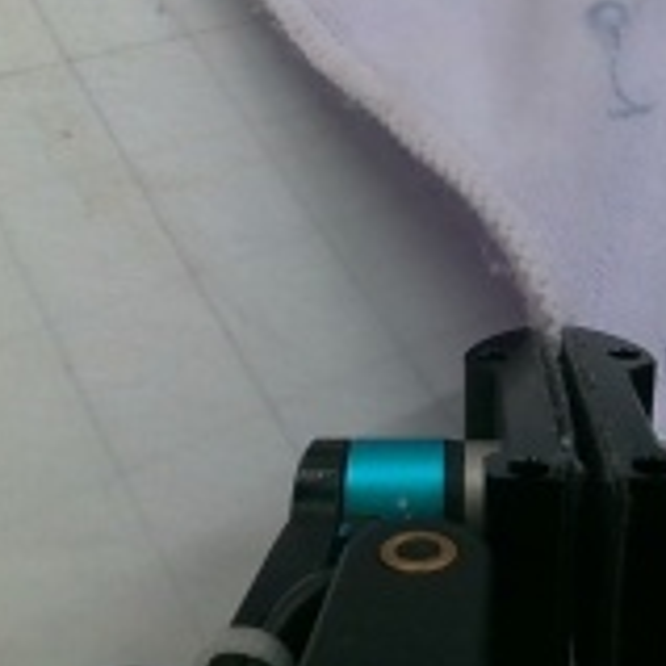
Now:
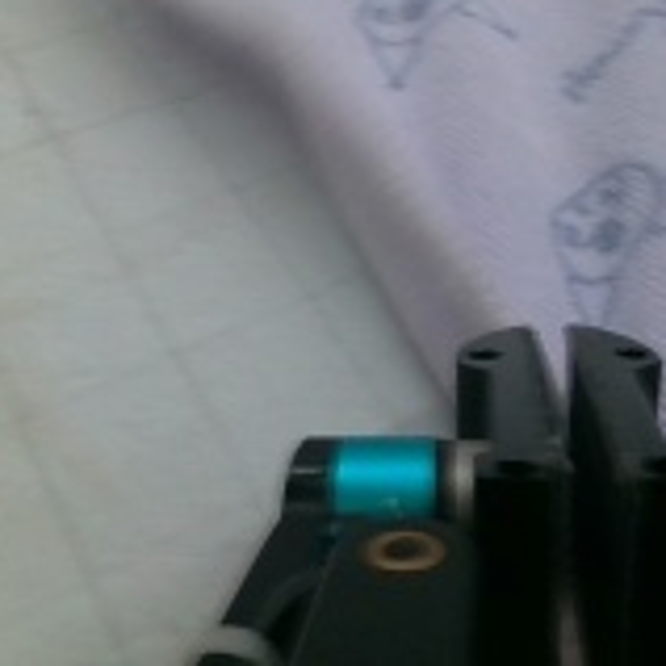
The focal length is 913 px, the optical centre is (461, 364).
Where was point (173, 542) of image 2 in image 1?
[336, 383]
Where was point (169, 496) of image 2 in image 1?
[329, 346]
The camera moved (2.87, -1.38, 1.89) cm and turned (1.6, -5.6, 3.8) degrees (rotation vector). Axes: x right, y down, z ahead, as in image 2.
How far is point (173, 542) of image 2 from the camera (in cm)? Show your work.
Match in image 1: (336, 383)
Lens distortion: small
With the camera's turn undone = (336, 383) rotated by (-1.6, 5.6, -3.8) degrees = (428, 414)
Shift in x = 428 - 173 = 255 px
Pixels from centre = 428 - 461 = -33 px
Depth = (focal length * move right - pixels from centre * move ahead) / shift = (913 * 2.87 - (-33) * 1.89) / 255 = (2620.31 - (-62.37)) / 255 = 2682.68 / 255 = 10.5 cm
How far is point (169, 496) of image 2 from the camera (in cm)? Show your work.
Match in image 1: (329, 346)
Lens distortion: small
With the camera's turn undone = (329, 346) rotated by (-1.6, 5.6, -3.8) degrees = (419, 377)
Shift in x = 419 - 169 = 250 px
Pixels from centre = 419 - 461 = -42 px
Depth = (focal length * move right - pixels from centre * move ahead) / shift = (913 * 2.87 - (-42) * 1.89) / 250 = (2620.31 - (-79.38)) / 250 = 2699.69 / 250 = 10.8 cm
